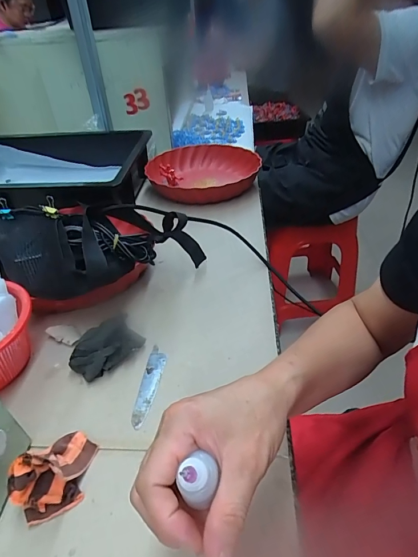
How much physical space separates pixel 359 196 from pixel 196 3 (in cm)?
82.1

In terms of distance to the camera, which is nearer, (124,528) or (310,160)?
(124,528)

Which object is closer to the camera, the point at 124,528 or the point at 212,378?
the point at 124,528

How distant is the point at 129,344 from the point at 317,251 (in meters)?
1.317

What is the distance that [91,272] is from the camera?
1.317 feet

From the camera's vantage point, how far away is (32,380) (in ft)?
1.340

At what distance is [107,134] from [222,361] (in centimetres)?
66.0

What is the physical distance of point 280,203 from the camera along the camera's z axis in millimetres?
997

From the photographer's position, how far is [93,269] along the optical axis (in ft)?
1.321

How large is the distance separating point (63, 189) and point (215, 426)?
0.532 metres

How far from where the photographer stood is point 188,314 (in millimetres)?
479

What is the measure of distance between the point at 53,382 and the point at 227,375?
19.8cm

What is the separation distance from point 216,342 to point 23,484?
0.785 ft

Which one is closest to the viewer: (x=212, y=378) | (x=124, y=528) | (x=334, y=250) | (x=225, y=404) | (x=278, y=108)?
(x=225, y=404)

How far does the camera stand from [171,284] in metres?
0.524

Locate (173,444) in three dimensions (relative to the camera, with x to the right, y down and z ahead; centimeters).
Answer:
(-2.0, 9.5, 20.3)

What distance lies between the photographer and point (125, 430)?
0.353 m

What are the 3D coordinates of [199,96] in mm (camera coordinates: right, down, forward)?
(-38, -739, 1443)

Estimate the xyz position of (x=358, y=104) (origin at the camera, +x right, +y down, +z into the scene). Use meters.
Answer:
(0.363, -0.421, 0.862)

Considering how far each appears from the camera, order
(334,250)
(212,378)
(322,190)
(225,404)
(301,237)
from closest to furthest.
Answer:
1. (225,404)
2. (212,378)
3. (322,190)
4. (301,237)
5. (334,250)

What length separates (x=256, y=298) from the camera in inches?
19.70

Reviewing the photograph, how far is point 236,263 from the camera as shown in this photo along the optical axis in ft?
1.841
